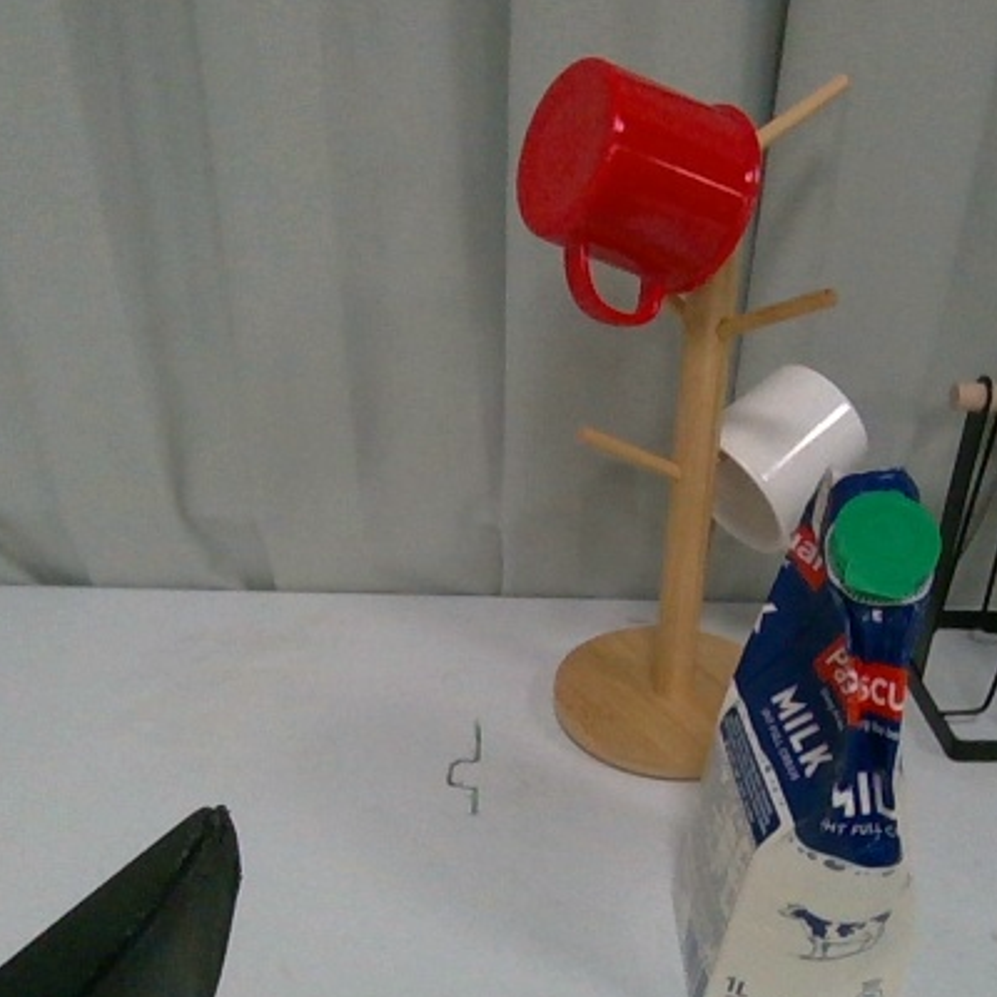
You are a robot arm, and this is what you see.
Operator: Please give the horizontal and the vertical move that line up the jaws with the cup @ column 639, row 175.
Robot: 2.8 cm right; 2.6 cm up
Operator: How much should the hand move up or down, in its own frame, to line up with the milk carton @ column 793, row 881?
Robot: 16.3 cm down
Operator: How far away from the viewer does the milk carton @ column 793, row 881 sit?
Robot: 31.5 cm
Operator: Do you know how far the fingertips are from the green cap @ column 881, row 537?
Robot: 20.3 cm
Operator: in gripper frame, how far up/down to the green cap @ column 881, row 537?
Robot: 5.3 cm down
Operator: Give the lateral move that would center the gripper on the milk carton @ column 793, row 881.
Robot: 7.3 cm right
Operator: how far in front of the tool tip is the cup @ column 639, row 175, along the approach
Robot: 30.6 cm
